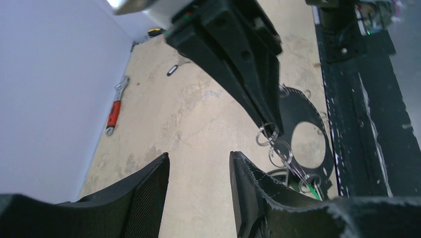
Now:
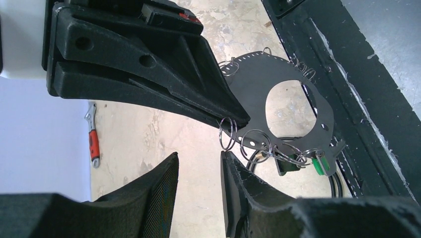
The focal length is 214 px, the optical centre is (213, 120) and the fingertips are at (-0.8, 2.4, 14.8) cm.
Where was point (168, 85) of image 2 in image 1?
[247, 79]
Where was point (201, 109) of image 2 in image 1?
[257, 108]
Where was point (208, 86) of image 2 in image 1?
[268, 95]
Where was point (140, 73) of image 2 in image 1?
[236, 61]
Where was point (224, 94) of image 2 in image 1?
[274, 107]
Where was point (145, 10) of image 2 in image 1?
[258, 21]
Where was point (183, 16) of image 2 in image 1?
[275, 38]
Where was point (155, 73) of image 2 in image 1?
[245, 67]
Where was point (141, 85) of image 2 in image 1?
[228, 69]
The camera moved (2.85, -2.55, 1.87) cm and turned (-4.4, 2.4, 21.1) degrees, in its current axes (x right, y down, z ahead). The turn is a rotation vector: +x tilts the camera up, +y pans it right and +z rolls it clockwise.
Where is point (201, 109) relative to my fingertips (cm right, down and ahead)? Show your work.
Same point in image 1: (257, 108)
Lens distortion: small
Without the rotation = (257, 108) rotated by (4.4, -2.4, -21.1) degrees = (238, 78)
Shift in x = 238 − 201 = 37 px
Pixels from centre = 238 − 213 = 25 px
Depth = (focal length × move right − pixels from centre × move ahead) / shift = (214 × 2.85 − 25 × 1.87) / 37 = (609.9 − 46.75) / 37 = 563.15 / 37 = 15.2 cm
Right of the camera = (x − centre x) × depth / focal length = (201 − 213) × 15.2 / 214 = -0.9 cm
Down from the camera = (y − centre y) × depth / focal length = (109 − 120) × 15.2 / 214 = -0.8 cm
From the fingertips = (right, down, depth) − fingertips = (-0.9, -0.8, 15.2) − (-0.8, 2.4, 14.8) = (-0.1, -3.2, 0.4) cm
Between the fingers? no
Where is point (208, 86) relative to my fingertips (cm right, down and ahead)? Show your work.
Same point in image 1: (268, 95)
Lens distortion: small
Without the rotation = (268, 95) rotated by (4.4, -2.4, -21.1) degrees = (244, 62)
Shift in x = 244 − 208 = 36 px
Pixels from centre = 244 − 213 = 31 px
Depth = (focal length × move right − pixels from centre × move ahead) / shift = (214 × 2.85 − 31 × 1.87) / 36 = (609.9 − 57.97) / 36 = 551.93 / 36 = 15.3 cm
Right of the camera = (x − centre x) × depth / focal length = (208 − 213) × 15.3 / 214 = -0.4 cm
Down from the camera = (y − centre y) × depth / focal length = (86 − 120) × 15.3 / 214 = -2.4 cm
From the fingertips = (right, down, depth) − fingertips = (-0.4, -2.4, 15.3) − (-0.8, 2.4, 14.8) = (0.4, -4.8, 0.5) cm
Between the fingers? no
